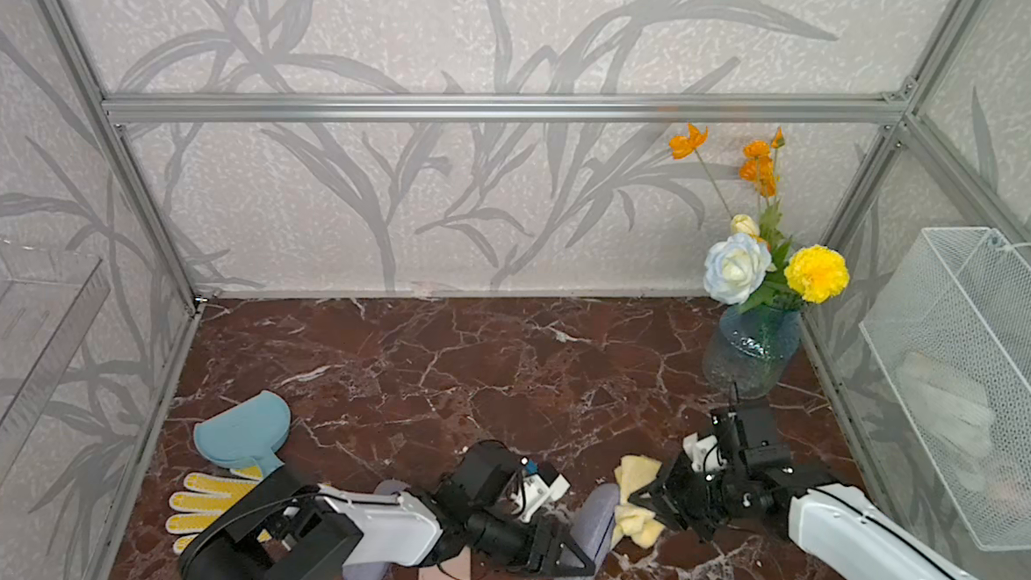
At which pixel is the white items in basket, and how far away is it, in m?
(957, 411), 0.782 m
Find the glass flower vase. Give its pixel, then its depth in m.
(745, 351), 1.004 m
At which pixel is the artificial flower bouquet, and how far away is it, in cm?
(757, 264), 79.9 cm
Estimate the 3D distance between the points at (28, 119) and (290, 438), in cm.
55.8
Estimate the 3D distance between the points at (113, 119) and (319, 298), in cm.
43.9
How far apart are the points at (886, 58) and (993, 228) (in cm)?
30.9
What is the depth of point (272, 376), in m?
1.124
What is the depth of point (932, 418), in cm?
78.5
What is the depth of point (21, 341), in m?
0.764
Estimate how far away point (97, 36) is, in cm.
89.2
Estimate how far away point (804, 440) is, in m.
1.033
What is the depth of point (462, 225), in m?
1.164
